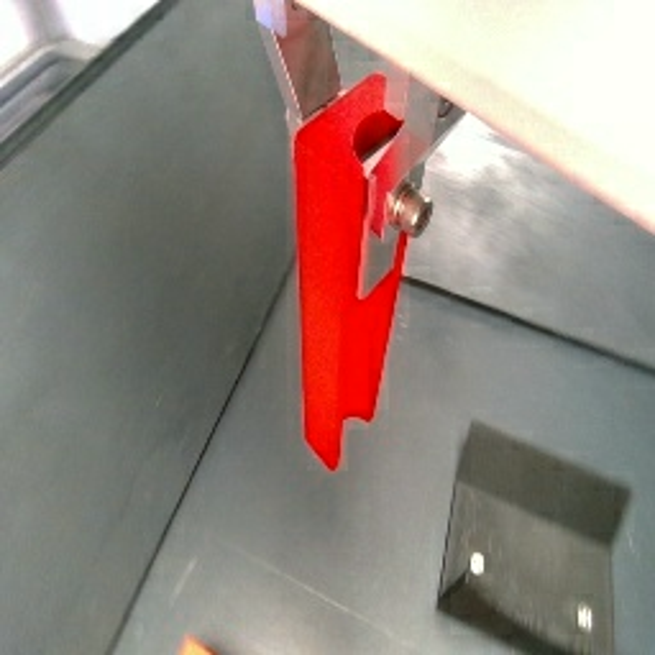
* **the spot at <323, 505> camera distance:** 32.8 cm
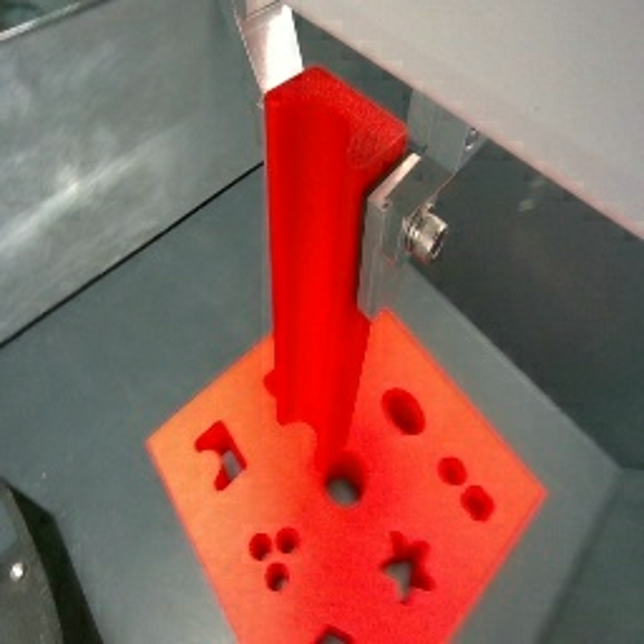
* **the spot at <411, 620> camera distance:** 26.8 cm
